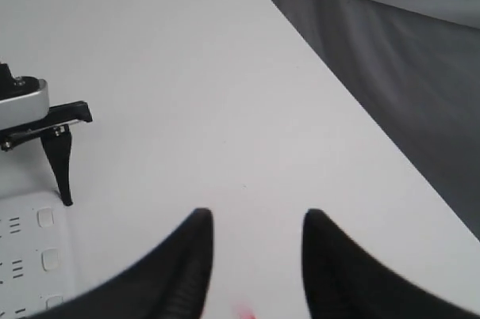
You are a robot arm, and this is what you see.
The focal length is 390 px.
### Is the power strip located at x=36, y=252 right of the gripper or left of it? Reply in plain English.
Relative to the end effector, the power strip located at x=36, y=252 falls on the left.

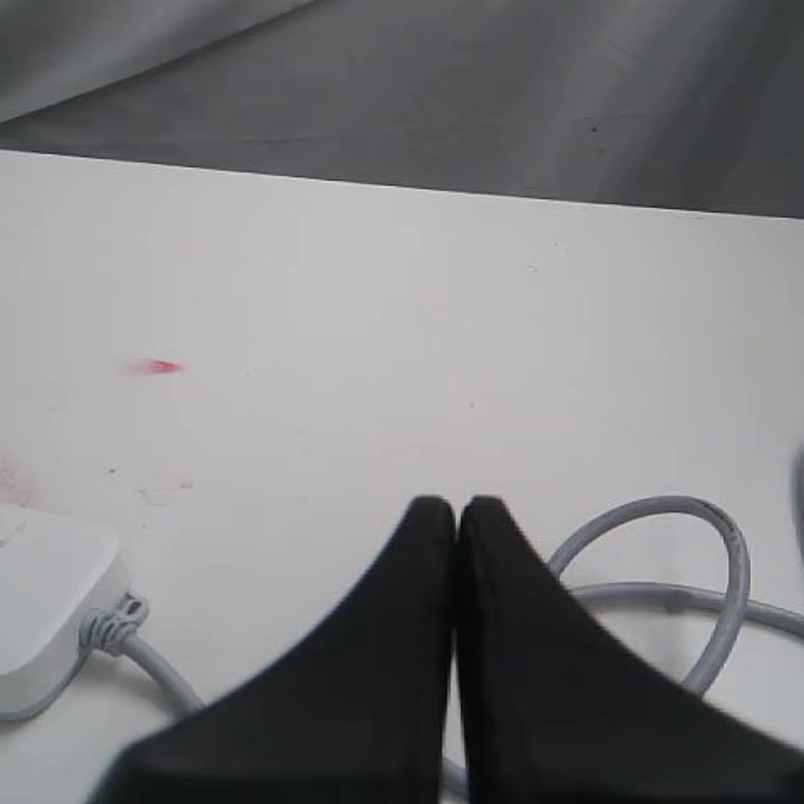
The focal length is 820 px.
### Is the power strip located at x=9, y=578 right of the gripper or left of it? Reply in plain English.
Relative to the end effector, the power strip located at x=9, y=578 falls on the left.

